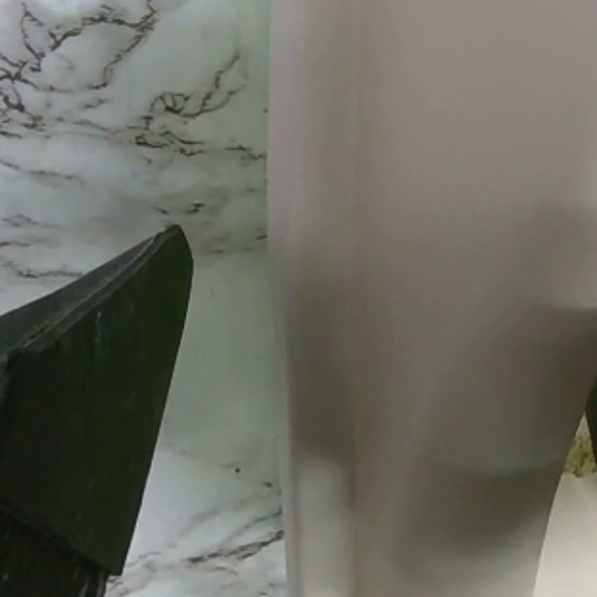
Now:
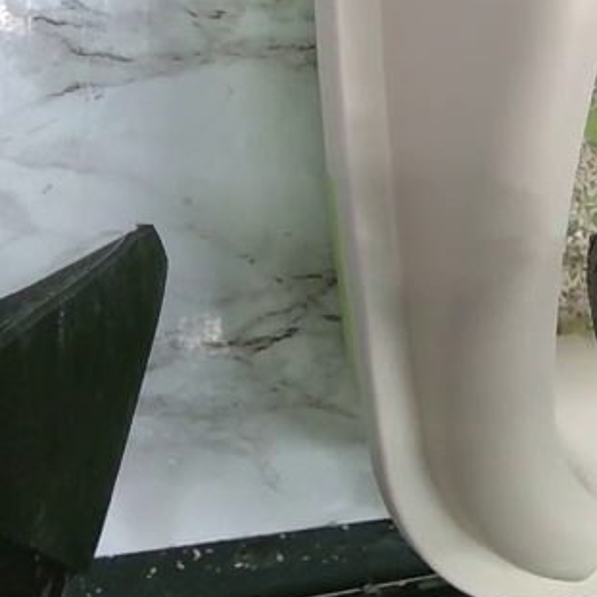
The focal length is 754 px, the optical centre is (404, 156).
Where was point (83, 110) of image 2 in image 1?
hidden
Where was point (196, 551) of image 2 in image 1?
out of view
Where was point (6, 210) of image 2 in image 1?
out of view
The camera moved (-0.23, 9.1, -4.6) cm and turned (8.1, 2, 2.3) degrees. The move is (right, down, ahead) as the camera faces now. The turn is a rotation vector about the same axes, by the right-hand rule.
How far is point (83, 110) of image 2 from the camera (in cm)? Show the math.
In image 1: hidden, so can't triangulate
Depth by eye ≈ 22.6 cm
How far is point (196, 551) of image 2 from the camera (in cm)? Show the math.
In image 1: out of view, so can't triangulate
Depth by eye ≈ 24.7 cm
